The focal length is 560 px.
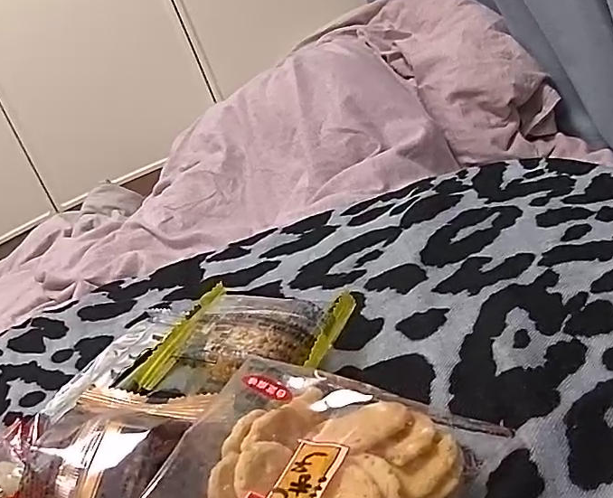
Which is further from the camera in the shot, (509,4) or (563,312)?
(509,4)

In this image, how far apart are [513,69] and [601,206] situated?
0.575m

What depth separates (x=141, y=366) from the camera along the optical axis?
21.4 cm

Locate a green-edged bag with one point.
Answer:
[250,333]

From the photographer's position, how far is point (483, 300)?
0.684 feet

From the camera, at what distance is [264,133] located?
793 mm

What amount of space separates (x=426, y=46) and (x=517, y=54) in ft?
0.491

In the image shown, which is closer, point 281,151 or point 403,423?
point 403,423

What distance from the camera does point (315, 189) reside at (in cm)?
67.2

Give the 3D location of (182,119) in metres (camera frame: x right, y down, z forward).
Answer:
(-0.272, -0.301, 1.220)

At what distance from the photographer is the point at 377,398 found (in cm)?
14.4

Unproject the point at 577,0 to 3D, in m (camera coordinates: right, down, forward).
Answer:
(0.299, -0.300, 0.534)

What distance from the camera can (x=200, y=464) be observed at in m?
0.140

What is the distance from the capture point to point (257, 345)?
189 millimetres

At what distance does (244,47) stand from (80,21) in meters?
0.363

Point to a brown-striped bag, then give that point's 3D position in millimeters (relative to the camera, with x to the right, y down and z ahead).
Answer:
[69, 483], at (-72, 67, 145)

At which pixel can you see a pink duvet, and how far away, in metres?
[324,113], 0.732 metres

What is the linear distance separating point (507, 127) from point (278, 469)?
0.712 meters

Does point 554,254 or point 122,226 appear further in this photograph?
point 122,226

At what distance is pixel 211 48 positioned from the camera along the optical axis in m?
1.162
